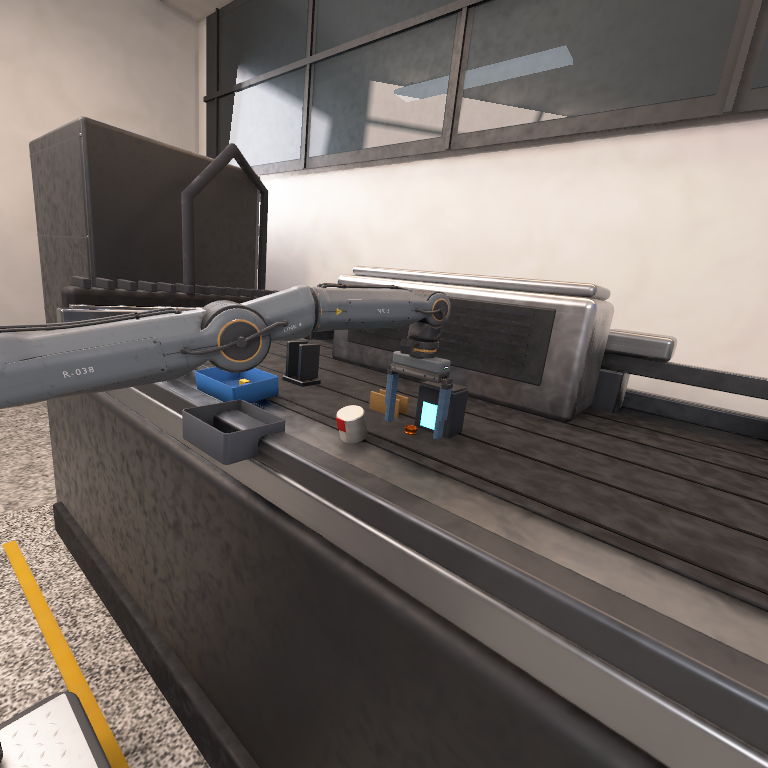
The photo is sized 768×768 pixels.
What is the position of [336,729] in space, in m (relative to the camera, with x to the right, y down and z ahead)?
(-0.078, 0.568, 0.654)

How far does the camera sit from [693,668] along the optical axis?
350 millimetres

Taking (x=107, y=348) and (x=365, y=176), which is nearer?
(x=107, y=348)

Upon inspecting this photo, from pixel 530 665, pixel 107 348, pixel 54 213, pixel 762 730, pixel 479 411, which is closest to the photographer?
pixel 762 730

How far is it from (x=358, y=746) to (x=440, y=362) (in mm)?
674

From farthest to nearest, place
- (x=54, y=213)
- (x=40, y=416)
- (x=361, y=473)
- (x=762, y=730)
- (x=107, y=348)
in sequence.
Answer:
(x=40, y=416) → (x=54, y=213) → (x=361, y=473) → (x=107, y=348) → (x=762, y=730)

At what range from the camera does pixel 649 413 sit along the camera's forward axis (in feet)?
4.651

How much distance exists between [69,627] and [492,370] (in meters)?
1.614

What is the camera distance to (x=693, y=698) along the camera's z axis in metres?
0.352

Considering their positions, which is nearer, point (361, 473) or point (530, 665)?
point (530, 665)

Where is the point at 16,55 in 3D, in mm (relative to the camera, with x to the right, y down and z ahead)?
(-2572, -2299, 2786)

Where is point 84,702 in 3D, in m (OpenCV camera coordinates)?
(-0.818, 0.870, 1.088)

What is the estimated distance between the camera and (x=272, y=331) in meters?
0.650

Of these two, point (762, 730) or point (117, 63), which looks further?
point (117, 63)

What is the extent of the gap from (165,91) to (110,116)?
562mm

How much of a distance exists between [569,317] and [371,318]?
65.4cm

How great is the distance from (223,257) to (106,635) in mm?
1998

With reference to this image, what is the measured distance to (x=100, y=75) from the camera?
315.7cm

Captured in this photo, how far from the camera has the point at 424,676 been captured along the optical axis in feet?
1.704

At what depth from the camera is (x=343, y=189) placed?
2776mm

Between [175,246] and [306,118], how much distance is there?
1.379m

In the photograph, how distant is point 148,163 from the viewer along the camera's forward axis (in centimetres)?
205.5

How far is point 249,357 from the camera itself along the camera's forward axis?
626 millimetres
